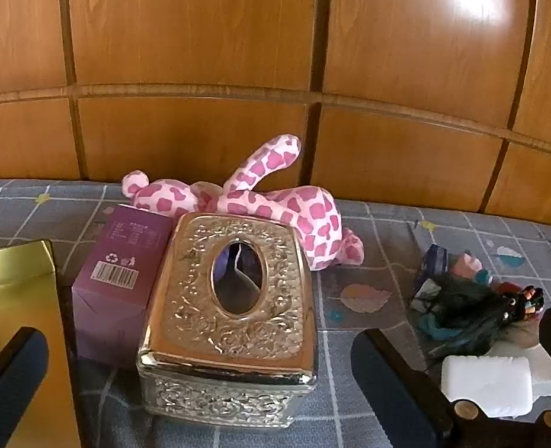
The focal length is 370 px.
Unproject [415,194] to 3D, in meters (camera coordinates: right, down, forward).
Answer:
(0.260, -0.052, 0.634)

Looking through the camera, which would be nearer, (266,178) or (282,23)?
(282,23)

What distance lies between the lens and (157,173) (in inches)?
22.80

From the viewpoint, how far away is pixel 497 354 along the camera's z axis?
313 millimetres

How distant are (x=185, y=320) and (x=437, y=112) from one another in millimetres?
528

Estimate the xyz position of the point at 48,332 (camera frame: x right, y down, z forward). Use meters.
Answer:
(-0.224, 0.112, 0.304)

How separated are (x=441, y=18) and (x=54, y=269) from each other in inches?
24.99

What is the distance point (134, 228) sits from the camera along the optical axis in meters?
0.306

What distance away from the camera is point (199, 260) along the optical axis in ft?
0.901

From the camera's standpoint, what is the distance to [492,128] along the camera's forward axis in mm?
567

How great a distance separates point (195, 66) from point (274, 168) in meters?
0.221

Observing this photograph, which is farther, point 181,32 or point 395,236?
point 395,236

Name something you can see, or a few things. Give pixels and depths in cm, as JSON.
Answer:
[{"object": "pink spotted plush toy", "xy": [262, 206], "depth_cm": 34.7}, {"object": "purple carton", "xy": [119, 277], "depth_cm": 25.7}, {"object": "white sponge", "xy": [487, 381], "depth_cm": 26.9}, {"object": "ornate silver tissue box", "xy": [232, 313], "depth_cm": 23.8}, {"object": "wooden panelled wall", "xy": [202, 16], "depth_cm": 44.5}]

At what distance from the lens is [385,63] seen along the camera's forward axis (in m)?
0.501

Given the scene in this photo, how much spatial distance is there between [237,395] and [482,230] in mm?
550

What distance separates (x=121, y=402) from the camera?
0.260 metres

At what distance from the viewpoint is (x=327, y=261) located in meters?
0.378
